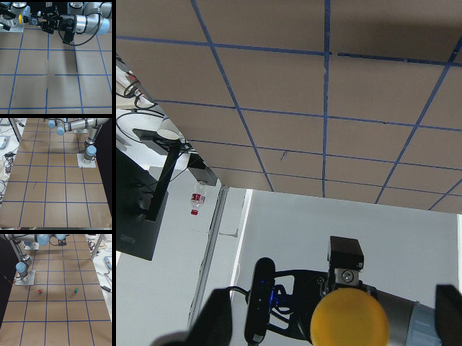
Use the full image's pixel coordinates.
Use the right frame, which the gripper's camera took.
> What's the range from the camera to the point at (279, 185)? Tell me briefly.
The depth of the point at (279, 185) is 1.50 m.
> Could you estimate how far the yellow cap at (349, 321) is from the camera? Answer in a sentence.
From the viewpoint of this photo, the yellow cap at (349, 321) is 0.25 m away.
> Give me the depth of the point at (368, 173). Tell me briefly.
The point at (368, 173) is at a depth of 1.21 m.
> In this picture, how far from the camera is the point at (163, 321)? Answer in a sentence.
The camera is separated from the point at (163, 321) by 2.34 m.
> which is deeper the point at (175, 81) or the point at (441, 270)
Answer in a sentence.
Of the point at (175, 81) and the point at (441, 270), the camera is farther from the point at (441, 270).
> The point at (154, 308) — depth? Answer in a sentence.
The point at (154, 308) appears at a camera distance of 2.37 m.
